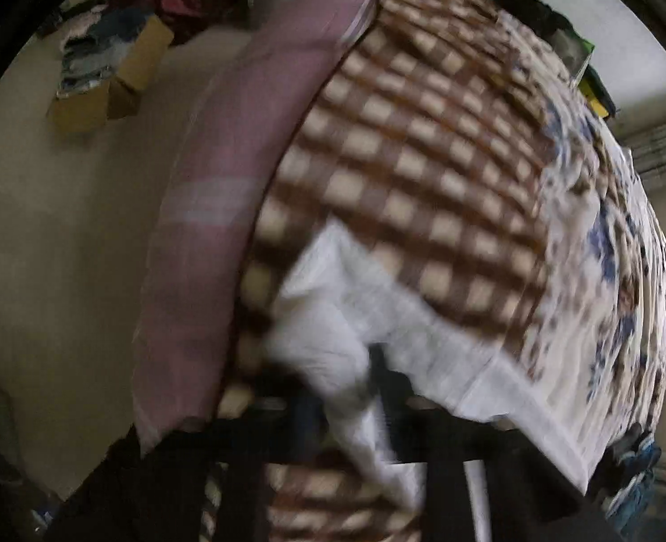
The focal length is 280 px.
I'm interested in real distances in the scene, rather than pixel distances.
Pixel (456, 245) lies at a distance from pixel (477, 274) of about 0.028 m.
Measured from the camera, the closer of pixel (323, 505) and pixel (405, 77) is pixel (323, 505).
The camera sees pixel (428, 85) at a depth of 0.173 m.
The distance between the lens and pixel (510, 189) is 0.195 m.
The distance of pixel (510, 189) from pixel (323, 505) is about 0.276 m.
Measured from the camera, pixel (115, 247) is 0.555 m away.
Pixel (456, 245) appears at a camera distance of 0.169 m.
